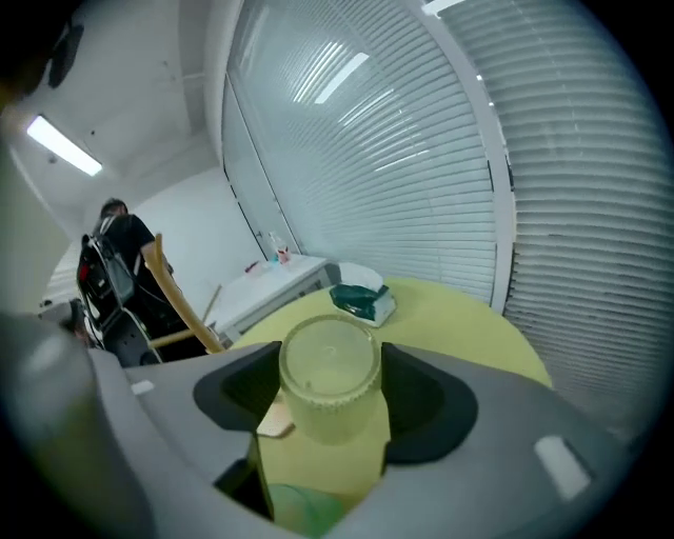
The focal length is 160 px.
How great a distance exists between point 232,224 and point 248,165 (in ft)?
5.939

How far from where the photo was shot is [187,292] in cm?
223.6

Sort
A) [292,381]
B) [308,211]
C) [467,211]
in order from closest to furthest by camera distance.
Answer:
[292,381]
[467,211]
[308,211]

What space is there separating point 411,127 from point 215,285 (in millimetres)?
3331

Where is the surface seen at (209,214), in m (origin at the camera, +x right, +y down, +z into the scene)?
(-2.222, -0.913, 2.304)

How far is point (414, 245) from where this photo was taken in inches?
17.23

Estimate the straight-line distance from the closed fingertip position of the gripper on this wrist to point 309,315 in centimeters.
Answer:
42.4

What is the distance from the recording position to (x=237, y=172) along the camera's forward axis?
1.518 metres

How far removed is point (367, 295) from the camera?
0.356 m

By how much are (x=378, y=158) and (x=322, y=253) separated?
0.618 m

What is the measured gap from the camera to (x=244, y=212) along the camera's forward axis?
2422mm

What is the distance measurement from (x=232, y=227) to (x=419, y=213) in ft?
10.033

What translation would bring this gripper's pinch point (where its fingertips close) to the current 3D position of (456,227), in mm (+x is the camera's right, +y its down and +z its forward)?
(293, -142, 209)

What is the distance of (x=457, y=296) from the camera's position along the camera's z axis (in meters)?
0.322

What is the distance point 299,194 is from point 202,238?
264.1 cm

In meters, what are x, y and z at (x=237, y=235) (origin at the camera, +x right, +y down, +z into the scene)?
(-1.780, -0.559, 2.616)

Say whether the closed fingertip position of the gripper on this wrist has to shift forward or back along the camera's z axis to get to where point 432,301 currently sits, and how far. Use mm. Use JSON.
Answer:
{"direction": "forward", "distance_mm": 240}

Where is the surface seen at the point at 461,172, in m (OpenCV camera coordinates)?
(0.259, -0.192, 0.245)

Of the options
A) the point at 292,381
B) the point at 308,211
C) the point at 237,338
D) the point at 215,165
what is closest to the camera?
the point at 292,381

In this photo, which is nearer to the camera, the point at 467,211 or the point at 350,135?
the point at 467,211

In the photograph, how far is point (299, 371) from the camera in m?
0.076

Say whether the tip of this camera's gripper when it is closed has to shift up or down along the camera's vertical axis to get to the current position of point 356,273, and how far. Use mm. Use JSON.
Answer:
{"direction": "up", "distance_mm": 34}

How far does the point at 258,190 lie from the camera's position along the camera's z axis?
119.8 cm

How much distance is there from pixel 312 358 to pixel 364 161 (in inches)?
19.35

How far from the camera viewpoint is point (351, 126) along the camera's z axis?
36.8cm

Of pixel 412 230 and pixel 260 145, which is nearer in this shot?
pixel 412 230

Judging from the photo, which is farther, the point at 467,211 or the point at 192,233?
the point at 192,233
